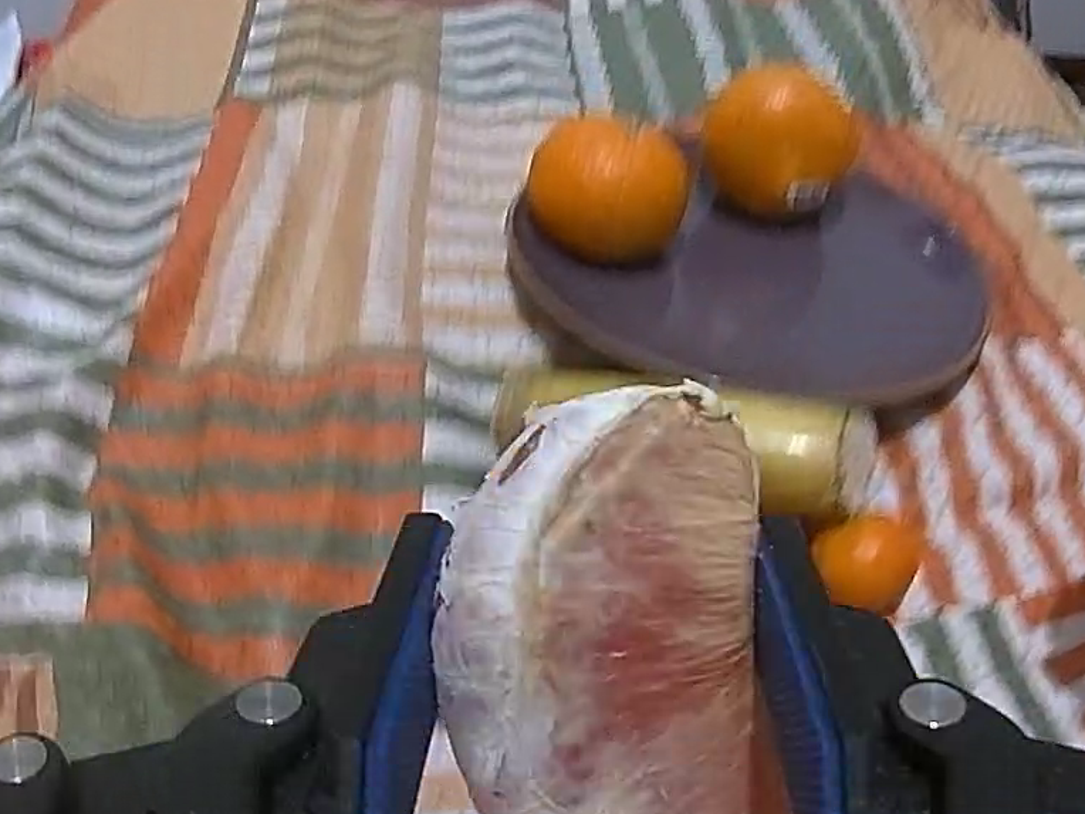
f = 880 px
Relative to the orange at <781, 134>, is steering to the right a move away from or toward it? toward
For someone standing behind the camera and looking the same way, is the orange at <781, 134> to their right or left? right
